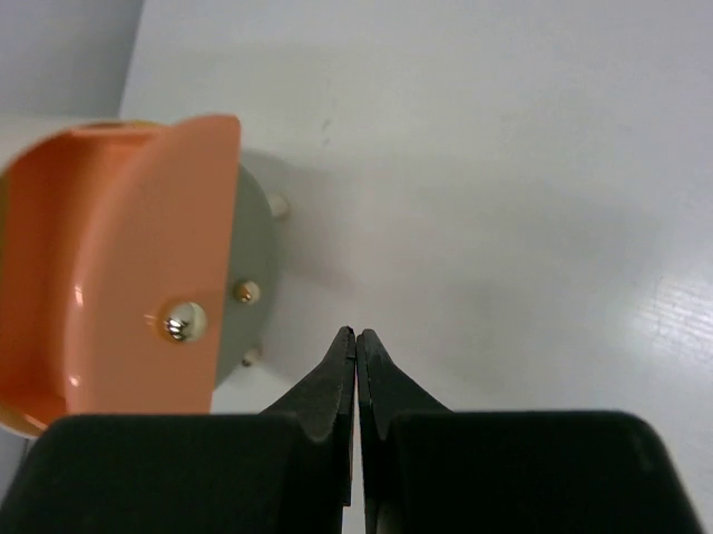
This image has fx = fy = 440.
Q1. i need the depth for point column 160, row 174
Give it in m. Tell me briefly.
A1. Close to 0.206 metres.

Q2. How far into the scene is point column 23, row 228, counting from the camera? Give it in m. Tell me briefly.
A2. 0.275 metres or so.

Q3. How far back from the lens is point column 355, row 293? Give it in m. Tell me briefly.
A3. Approximately 0.396 metres.

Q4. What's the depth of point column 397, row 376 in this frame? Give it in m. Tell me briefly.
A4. 0.099 metres from the camera.

